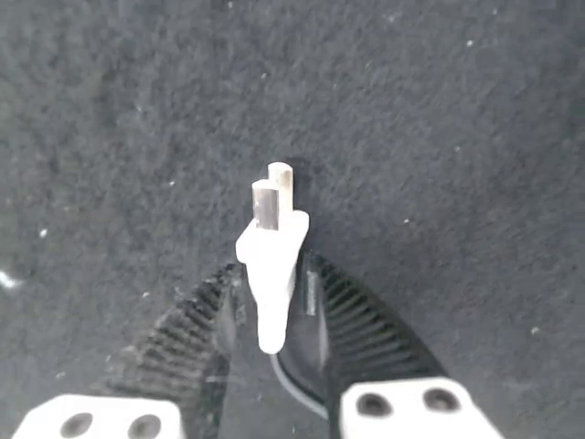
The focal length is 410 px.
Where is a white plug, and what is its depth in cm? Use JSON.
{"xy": [273, 229], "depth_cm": 11.0}
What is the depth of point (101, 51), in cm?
9.9
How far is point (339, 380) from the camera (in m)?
0.082
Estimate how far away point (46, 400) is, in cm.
13.7
